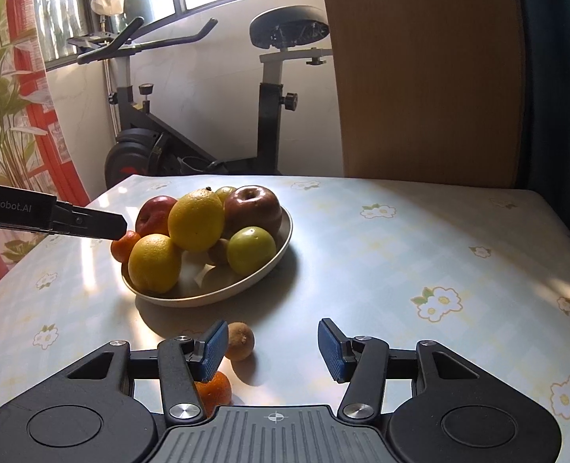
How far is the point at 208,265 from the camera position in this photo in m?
0.305

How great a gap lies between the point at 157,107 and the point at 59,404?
1413 millimetres

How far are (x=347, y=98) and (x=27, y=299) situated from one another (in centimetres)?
57.1

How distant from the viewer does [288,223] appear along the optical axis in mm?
311

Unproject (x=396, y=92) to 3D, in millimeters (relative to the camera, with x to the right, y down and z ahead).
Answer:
(168, -212, 391)

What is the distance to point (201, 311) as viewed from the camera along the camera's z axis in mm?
254

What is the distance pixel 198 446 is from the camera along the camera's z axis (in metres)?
0.043

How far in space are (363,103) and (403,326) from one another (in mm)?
346

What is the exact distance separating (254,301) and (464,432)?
8.96 inches

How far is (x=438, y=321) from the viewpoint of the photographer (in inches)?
8.04

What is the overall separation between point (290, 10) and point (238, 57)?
0.507m

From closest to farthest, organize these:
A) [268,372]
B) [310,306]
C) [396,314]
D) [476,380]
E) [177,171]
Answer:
[476,380], [268,372], [396,314], [310,306], [177,171]

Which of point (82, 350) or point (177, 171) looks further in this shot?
point (177, 171)

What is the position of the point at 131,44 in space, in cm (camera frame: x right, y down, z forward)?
(-55.7, -71.7, 83.3)

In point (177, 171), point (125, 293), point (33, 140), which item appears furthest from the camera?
point (177, 171)

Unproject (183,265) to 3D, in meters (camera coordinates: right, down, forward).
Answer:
(-0.111, 0.036, 0.311)

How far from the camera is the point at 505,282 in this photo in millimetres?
221

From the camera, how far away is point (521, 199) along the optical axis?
34.5cm

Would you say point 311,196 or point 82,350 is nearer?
point 82,350

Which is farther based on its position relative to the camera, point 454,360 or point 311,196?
point 311,196

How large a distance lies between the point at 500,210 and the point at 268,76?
660 mm

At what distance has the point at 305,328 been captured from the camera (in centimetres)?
22.4

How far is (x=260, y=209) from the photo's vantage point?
0.962ft
